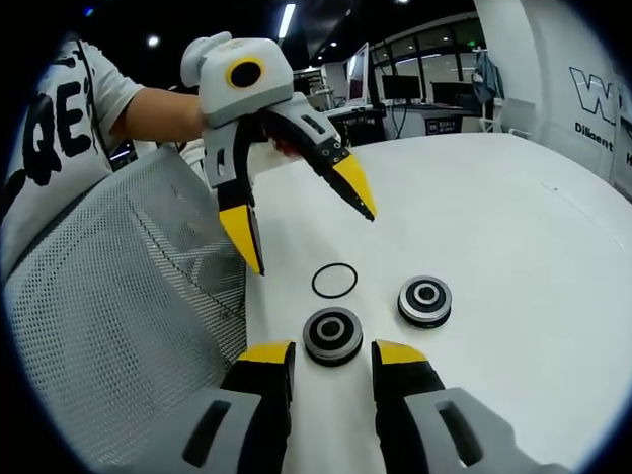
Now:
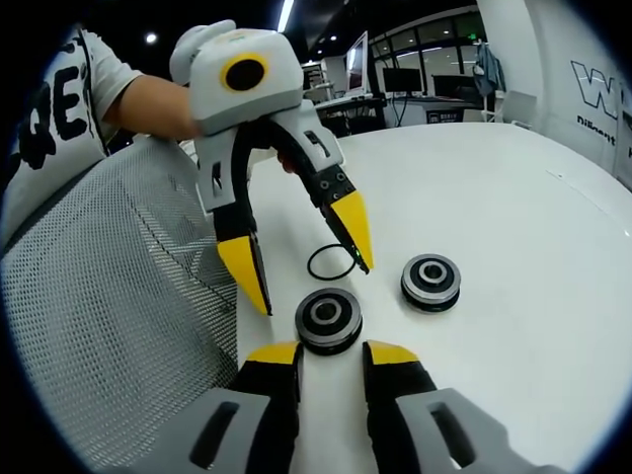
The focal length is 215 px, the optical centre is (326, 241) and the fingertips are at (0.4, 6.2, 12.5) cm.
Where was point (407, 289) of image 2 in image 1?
[403, 308]
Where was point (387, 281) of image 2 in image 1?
[385, 298]
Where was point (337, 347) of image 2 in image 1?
[341, 360]
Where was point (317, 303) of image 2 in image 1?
[322, 321]
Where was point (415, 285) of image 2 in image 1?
[410, 305]
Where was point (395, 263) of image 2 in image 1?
[393, 282]
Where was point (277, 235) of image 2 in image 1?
[279, 251]
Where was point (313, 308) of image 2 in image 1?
[319, 325]
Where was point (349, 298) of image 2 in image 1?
[351, 316]
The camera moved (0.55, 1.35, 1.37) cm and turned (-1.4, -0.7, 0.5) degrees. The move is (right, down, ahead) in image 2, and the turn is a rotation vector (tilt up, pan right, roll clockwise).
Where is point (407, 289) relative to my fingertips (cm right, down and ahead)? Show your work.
Match in image 1: (403, 308)
Lens distortion: too large to triangulate
Depth by eye ≈ 13.2 cm
Right of the camera ≈ 5.4 cm
Down from the camera ≈ 3.1 cm
Offset = (right, down, depth) - fingertips = (5.4, 3.1, 13.2) - (0.4, 6.2, 12.5) = (5.0, -3.1, 0.7) cm
Between the fingers? no
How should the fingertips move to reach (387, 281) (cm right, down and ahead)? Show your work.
Match in image 1: (385, 298)
Lens distortion: too large to triangulate
Depth by eye ≈ 16.0 cm
Right of the camera ≈ 4.7 cm
Down from the camera ≈ 3.0 cm
Offset = (right, down, depth) - fingertips = (4.7, 3.0, 16.0) - (0.4, 6.2, 12.5) = (4.3, -3.2, 3.5) cm
Between the fingers? no
